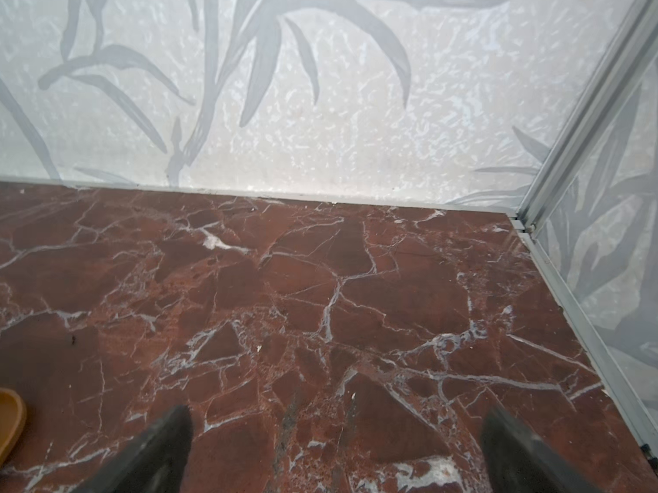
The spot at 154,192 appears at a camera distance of 47 cm.
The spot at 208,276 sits 36 cm from the camera.
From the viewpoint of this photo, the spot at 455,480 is 23 cm away.
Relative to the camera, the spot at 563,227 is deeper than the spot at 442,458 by 20 cm.
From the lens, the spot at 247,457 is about 23 cm away.
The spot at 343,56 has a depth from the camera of 38 cm.
